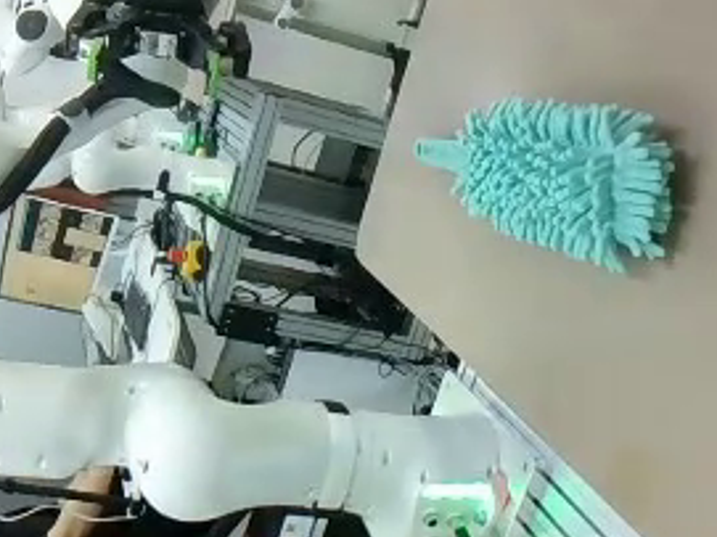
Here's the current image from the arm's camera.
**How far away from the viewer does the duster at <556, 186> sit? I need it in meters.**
0.658

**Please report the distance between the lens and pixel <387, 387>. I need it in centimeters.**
249.5

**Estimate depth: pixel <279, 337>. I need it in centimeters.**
241.7

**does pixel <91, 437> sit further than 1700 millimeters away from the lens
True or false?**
False.

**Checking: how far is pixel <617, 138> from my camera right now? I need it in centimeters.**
61.4

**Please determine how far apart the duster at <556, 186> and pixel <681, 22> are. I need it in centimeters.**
15.0

